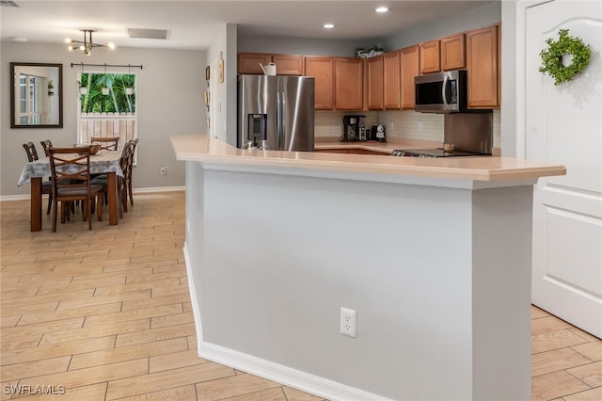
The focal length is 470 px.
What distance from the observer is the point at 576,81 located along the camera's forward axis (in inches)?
111

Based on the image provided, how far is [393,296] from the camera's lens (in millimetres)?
1844

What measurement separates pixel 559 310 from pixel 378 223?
1897 mm

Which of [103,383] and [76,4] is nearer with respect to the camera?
[103,383]

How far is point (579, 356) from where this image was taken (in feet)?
8.32

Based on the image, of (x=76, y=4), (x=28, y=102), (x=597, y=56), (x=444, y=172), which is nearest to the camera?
(x=444, y=172)

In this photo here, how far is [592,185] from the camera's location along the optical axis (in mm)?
2766

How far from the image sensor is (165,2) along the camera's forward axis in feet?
15.4

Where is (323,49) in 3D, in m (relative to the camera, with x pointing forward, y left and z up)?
(6.67, -0.31, 2.14)

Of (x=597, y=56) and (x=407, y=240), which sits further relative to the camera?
(x=597, y=56)

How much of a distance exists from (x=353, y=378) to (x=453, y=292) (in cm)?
63

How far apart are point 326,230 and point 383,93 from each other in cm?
458

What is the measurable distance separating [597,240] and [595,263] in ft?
0.45

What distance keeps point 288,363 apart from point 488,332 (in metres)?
0.94

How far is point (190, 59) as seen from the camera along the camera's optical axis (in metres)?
8.25

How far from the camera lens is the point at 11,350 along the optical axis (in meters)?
2.56

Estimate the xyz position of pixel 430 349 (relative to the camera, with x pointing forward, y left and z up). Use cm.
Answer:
(177, -48, -56)

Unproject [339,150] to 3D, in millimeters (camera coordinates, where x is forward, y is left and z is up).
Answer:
(6285, -508, 671)

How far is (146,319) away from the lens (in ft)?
9.83

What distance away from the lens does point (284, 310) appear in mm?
2178

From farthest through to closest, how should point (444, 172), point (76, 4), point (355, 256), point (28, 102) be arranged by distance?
point (28, 102) → point (76, 4) → point (355, 256) → point (444, 172)

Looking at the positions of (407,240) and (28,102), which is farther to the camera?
(28,102)

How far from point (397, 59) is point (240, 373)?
4640 mm
